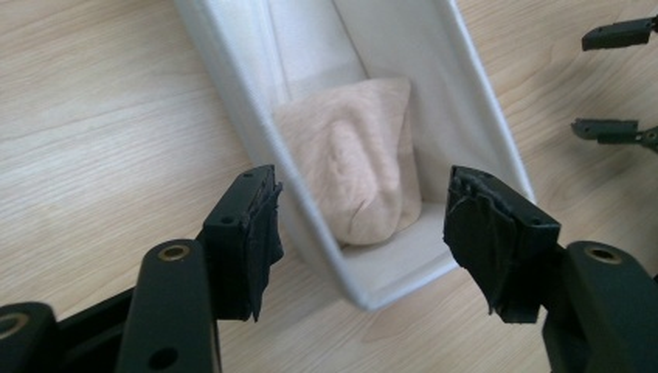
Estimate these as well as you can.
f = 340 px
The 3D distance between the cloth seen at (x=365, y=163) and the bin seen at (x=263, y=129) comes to 8.1cm.
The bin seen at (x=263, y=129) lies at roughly 12.8cm from the camera.
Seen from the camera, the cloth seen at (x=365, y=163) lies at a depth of 19.4cm.
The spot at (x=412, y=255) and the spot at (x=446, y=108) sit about 8.4cm from each other.
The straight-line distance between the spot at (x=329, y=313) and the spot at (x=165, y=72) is 19.2cm.
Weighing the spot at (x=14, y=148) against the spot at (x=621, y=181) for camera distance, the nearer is the spot at (x=14, y=148).
